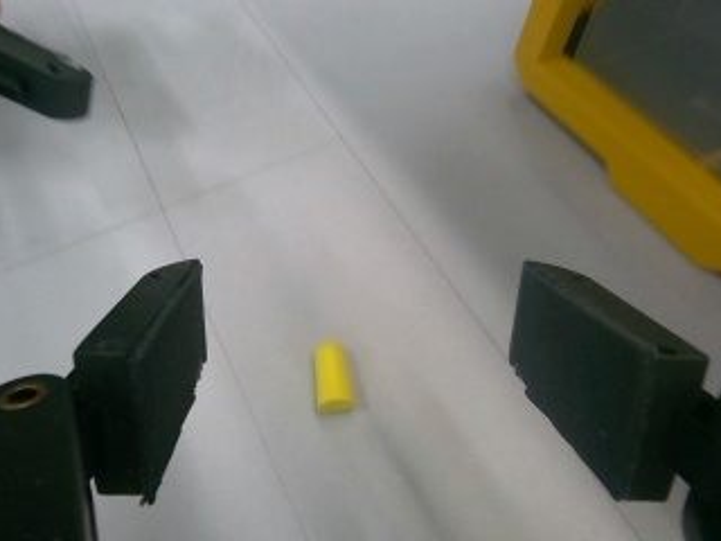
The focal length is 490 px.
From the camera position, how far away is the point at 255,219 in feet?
0.709

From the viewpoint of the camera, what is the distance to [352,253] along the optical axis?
210 mm

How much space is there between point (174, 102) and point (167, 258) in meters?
0.097

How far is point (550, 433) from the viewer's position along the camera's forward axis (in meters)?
0.177

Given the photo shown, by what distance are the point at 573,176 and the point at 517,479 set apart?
5.51 inches

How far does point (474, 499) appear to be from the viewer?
16.5 centimetres

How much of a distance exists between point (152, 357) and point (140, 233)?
15.8cm

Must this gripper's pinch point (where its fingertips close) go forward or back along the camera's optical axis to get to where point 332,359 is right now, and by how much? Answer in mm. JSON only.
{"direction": "forward", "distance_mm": 61}

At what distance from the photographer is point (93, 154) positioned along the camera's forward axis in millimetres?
230

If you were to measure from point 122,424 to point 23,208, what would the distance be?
197mm

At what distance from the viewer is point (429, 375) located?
0.185 m

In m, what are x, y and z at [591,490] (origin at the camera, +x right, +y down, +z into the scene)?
(0.076, 0.073, 0.169)

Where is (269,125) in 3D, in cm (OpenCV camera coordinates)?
(-4.7, -7.4, 24.5)

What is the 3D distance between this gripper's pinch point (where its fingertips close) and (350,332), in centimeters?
8.1

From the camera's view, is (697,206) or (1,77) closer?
(1,77)

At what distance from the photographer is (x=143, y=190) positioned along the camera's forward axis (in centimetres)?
22.1

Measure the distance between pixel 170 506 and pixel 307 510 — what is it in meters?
0.046

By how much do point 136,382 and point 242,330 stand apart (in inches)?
4.95

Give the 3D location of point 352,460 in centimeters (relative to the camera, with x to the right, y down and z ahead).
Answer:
(-0.3, 6.5, 16.8)

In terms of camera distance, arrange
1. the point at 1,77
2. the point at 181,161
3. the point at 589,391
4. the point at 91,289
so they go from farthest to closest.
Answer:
the point at 181,161, the point at 91,289, the point at 1,77, the point at 589,391

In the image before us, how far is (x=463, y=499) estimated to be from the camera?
165mm

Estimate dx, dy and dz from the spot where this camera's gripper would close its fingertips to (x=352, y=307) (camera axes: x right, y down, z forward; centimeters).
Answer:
(-0.2, 0.8, 8.4)

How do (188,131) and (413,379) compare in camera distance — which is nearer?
(413,379)

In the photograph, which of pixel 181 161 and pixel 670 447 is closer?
pixel 670 447

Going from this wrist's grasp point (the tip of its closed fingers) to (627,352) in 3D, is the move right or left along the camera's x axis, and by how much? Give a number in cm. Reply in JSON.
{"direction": "right", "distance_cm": 4.1}

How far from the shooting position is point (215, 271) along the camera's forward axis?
201mm

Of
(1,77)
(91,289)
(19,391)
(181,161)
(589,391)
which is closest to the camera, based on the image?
(19,391)
